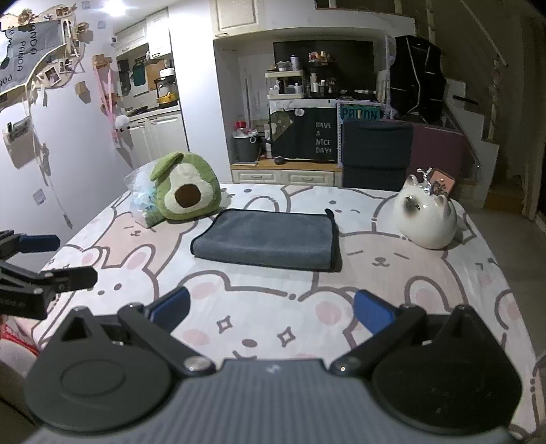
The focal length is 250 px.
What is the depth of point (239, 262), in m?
0.509
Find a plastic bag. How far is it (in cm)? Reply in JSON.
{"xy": [143, 205], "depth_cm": 63.3}
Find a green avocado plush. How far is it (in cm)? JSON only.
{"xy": [186, 182], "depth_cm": 63.4}
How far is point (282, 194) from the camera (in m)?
0.742
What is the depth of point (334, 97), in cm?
193.6
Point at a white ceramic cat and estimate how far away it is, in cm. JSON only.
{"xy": [425, 218], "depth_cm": 46.7}
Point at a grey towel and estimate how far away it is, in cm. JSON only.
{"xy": [294, 241], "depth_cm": 53.7}
